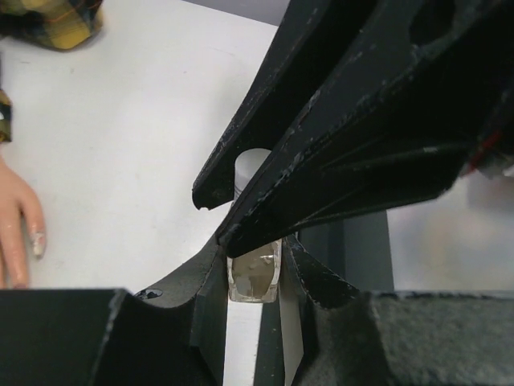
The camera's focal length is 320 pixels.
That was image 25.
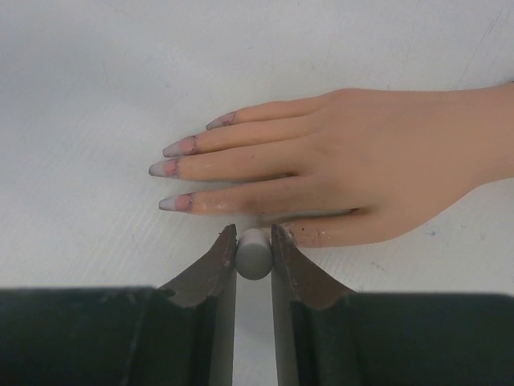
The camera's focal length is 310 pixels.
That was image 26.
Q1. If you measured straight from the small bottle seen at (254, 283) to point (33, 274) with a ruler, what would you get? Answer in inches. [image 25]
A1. 12.5 inches

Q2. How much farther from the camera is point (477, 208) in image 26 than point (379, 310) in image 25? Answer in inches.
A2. 5.7 inches

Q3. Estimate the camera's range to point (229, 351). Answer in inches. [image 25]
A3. 13.0 inches

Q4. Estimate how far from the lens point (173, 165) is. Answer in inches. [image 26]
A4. 7.1 inches

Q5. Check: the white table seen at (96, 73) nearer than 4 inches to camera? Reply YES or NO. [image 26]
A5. NO

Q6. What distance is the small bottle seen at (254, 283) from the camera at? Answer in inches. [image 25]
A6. 4.8 inches

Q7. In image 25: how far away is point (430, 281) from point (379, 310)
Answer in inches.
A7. 17.9 inches

